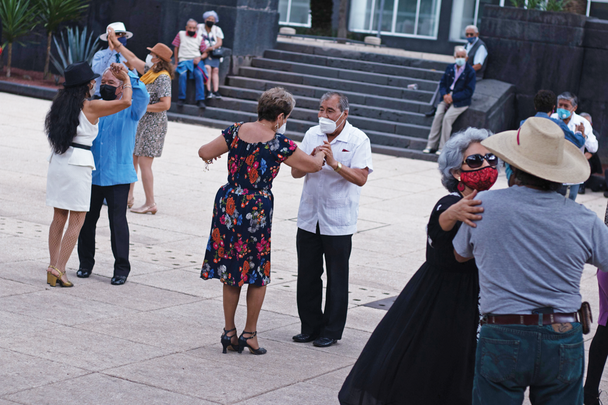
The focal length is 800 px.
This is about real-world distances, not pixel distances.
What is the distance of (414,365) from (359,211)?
654 centimetres

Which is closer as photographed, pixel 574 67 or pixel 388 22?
pixel 574 67

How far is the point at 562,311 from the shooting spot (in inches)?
119

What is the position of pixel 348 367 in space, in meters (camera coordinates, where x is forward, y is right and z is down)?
(5.00, 0.28, 1.04)

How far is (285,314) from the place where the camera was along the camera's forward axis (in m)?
6.06

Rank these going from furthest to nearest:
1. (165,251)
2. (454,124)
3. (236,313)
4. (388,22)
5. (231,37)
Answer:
1. (388,22)
2. (231,37)
3. (454,124)
4. (165,251)
5. (236,313)

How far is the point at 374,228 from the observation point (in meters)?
9.38

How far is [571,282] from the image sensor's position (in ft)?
9.98

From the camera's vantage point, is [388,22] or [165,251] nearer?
[165,251]

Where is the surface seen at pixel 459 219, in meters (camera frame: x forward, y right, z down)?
(3.18, 0.62, 0.07)

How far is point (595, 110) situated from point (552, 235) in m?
14.4

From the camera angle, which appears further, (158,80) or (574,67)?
(574,67)

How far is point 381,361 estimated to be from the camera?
12.4 ft

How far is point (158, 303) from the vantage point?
5938mm

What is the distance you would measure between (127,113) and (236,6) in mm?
12060

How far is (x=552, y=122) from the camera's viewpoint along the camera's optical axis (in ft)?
10.6

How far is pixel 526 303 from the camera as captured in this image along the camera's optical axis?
3014 millimetres

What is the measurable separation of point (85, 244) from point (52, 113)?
113 centimetres

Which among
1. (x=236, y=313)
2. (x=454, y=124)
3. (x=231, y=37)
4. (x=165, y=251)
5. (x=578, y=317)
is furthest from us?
(x=231, y=37)

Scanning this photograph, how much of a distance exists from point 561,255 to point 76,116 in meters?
4.09

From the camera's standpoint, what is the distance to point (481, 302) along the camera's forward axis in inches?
125

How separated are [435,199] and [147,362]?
24.4 ft

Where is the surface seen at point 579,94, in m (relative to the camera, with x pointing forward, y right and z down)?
(16.41, 5.67, -2.23)
